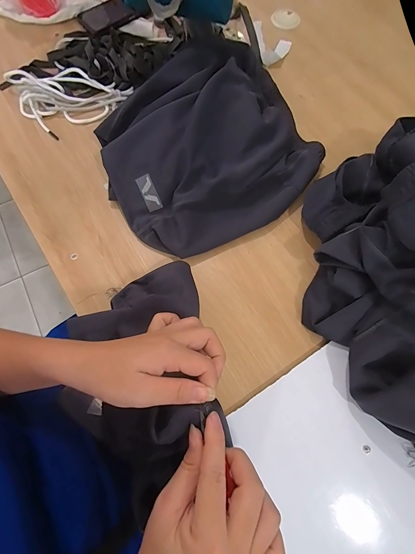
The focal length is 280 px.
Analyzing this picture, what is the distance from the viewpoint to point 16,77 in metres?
0.557

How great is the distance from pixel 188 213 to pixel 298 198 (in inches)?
7.83

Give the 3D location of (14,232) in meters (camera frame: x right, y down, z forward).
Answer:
(-0.878, -0.205, 1.277)

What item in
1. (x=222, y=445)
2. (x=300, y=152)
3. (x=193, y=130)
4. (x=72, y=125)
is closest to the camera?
(x=222, y=445)

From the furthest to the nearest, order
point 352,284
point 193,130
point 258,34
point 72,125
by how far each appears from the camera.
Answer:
point 258,34, point 72,125, point 193,130, point 352,284

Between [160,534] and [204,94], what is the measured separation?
0.529m

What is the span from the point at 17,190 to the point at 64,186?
0.274ft

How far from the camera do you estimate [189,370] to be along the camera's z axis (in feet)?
0.793

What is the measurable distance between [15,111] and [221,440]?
686mm

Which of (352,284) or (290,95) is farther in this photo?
(290,95)

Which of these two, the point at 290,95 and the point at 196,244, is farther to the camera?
the point at 290,95

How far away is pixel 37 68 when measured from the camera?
576mm

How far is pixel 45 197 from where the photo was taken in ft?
1.631

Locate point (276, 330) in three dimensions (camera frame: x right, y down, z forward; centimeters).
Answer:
(10.4, 8.0, 42.4)

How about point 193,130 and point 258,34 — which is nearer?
point 193,130

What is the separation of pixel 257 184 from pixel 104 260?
283 millimetres

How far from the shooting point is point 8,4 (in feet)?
2.082

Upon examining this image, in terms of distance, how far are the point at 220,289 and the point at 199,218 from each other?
0.124 metres

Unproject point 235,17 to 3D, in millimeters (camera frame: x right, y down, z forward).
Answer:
(65, -598, 639)

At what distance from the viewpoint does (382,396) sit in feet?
1.109

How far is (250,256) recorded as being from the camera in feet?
1.512

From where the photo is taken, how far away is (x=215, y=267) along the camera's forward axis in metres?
0.453

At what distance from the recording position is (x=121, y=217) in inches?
18.99
